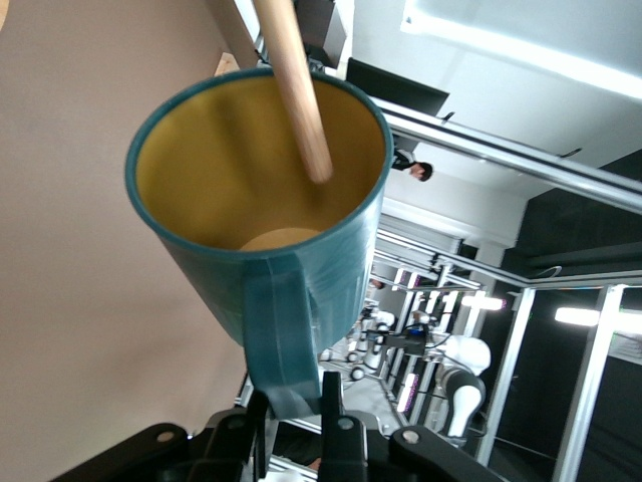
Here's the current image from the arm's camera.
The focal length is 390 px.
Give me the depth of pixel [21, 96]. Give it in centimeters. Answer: Around 31.0 cm.
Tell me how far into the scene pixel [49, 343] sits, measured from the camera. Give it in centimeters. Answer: Around 43.6 cm.
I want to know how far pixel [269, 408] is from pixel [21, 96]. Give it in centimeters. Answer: Around 33.5 cm.
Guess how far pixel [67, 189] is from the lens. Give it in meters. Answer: Around 0.388 m.
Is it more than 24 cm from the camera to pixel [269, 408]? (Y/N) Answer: N.
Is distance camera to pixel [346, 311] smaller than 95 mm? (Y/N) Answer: N.
